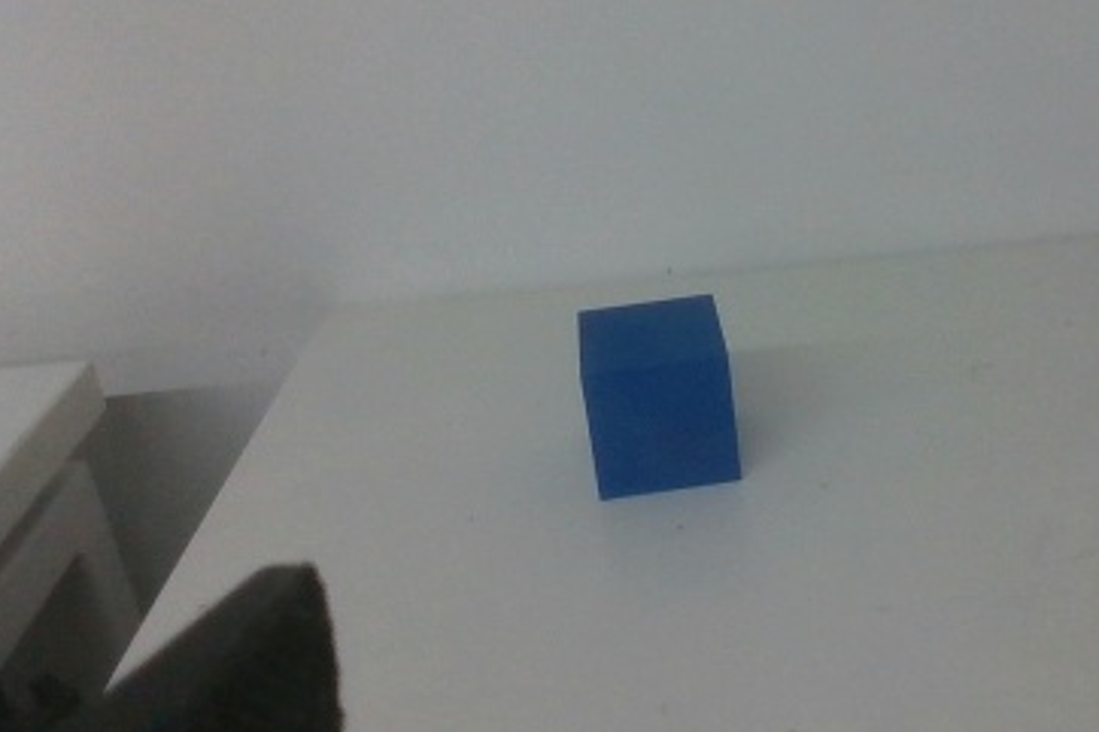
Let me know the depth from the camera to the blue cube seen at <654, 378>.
about 467 millimetres
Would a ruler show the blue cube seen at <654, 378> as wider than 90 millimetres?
no
